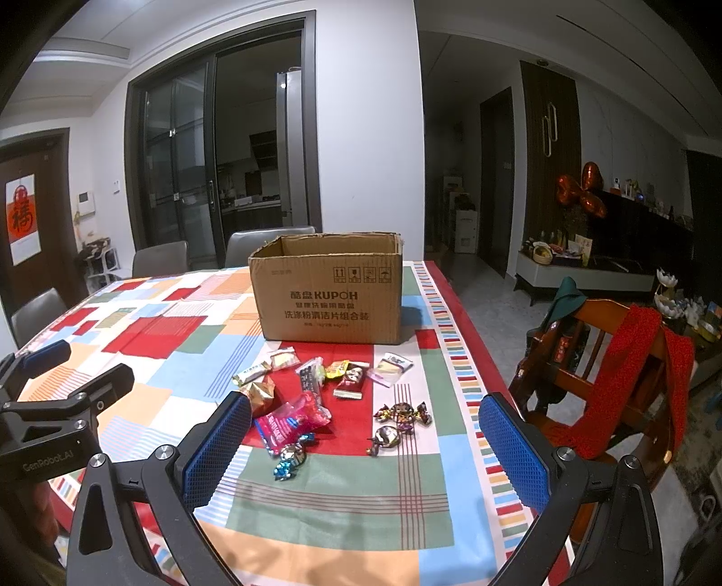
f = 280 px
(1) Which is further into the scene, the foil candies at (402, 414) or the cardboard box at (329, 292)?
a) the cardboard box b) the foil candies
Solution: a
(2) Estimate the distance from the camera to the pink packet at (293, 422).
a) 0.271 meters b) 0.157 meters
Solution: a
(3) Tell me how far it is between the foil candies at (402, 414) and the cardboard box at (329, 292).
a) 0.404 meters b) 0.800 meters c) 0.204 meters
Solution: c
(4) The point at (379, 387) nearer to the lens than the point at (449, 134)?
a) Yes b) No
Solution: a
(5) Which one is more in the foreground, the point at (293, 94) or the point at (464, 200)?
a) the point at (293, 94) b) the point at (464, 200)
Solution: a
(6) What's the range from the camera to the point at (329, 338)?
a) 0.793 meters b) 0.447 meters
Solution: b
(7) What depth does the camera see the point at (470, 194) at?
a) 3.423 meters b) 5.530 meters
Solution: a
